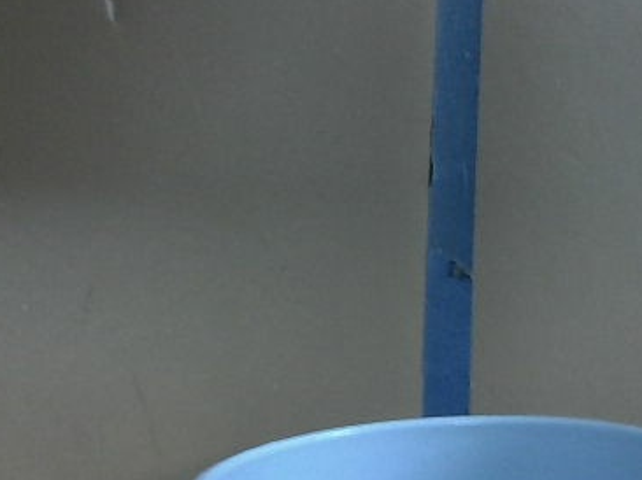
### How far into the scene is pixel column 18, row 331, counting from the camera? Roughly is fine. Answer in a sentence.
The distance from the camera to pixel column 18, row 331 is 17 cm.

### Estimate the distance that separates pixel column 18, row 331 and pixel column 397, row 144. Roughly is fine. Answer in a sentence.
The direct distance between pixel column 18, row 331 and pixel column 397, row 144 works out to 9 cm.

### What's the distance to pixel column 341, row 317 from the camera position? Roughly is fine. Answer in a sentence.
In camera coordinates, pixel column 341, row 317 has a depth of 17 cm.

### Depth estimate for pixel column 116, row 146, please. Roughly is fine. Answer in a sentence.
The depth of pixel column 116, row 146 is 17 cm.

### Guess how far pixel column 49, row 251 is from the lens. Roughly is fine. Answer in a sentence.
In camera coordinates, pixel column 49, row 251 has a depth of 17 cm.

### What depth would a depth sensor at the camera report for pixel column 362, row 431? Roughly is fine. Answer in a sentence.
The camera sees pixel column 362, row 431 at a depth of 16 cm.

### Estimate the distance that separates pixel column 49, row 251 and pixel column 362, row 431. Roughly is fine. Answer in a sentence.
Pixel column 49, row 251 and pixel column 362, row 431 are 7 cm apart.

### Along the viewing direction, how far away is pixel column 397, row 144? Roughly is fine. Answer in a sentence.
From the viewpoint of this photo, pixel column 397, row 144 is 17 cm away.

